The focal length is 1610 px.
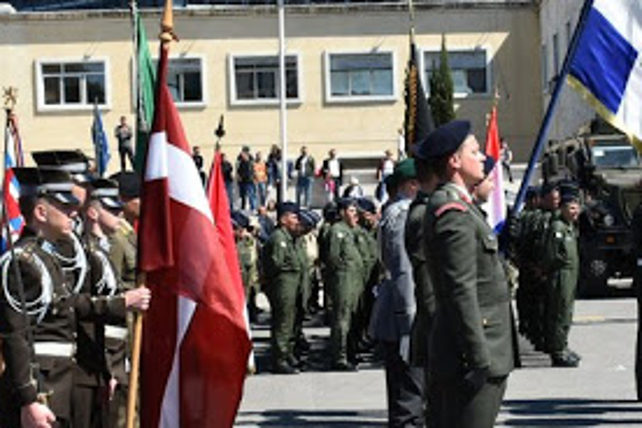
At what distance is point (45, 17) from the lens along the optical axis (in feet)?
173

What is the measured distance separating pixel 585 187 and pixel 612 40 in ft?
54.8

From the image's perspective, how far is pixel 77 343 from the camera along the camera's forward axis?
7.41 meters

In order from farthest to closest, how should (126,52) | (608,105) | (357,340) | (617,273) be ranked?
(126,52)
(617,273)
(357,340)
(608,105)

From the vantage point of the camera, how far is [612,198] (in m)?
24.9

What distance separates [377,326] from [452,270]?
378 cm

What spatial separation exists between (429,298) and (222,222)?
4.76ft

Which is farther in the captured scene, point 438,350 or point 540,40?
point 540,40

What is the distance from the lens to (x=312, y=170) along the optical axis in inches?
1788

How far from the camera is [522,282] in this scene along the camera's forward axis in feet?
56.6

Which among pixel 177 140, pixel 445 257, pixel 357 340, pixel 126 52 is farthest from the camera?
pixel 126 52

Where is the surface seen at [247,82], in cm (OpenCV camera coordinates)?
(-240, -434, 5361)

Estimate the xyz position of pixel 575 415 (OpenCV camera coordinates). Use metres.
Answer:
(1.99, 1.57, 12.47)

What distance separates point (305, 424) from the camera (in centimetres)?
1291

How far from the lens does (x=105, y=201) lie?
9.58m

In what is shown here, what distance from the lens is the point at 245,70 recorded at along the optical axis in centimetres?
5358

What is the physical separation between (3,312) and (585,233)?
18.1 meters

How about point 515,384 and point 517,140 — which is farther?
point 517,140

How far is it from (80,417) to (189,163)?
1322mm

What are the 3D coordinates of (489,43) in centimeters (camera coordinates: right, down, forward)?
(564, -573, 5369)

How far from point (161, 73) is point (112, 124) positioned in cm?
4434

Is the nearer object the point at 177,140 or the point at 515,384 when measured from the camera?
the point at 177,140

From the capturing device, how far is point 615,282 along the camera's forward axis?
28332 millimetres
